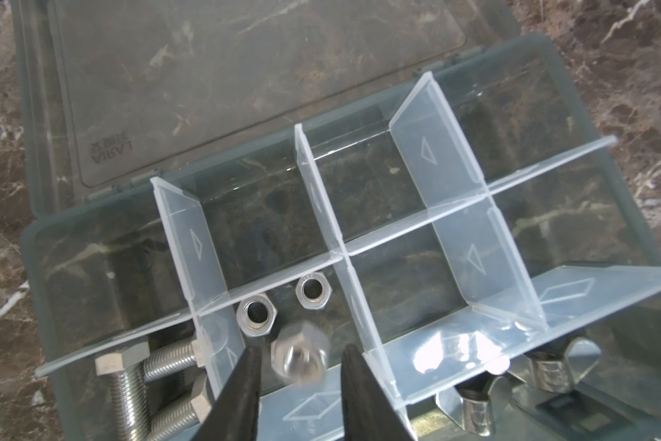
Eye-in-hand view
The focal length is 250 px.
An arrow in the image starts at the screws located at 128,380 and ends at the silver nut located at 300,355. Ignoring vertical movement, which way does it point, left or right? right
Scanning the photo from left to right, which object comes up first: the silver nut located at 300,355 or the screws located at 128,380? the screws
